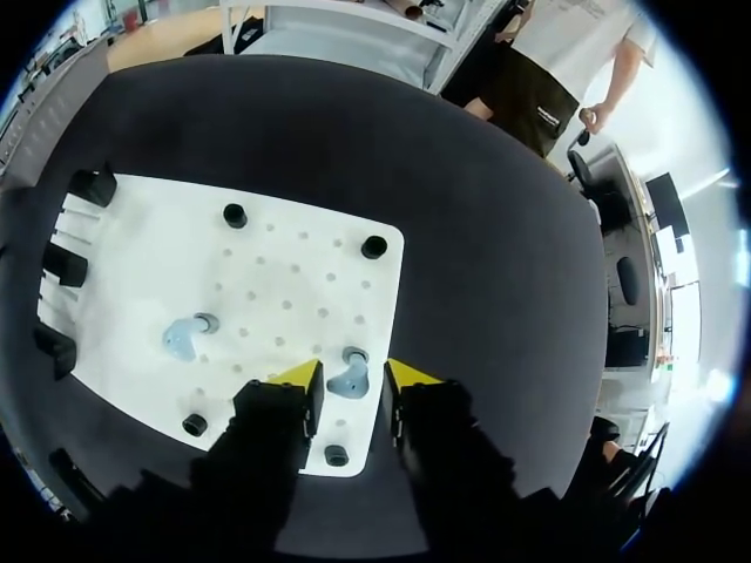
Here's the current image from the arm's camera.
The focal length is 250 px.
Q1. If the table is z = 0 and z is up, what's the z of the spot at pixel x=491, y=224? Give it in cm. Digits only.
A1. 0.0

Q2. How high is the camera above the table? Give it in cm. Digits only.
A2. 13.9

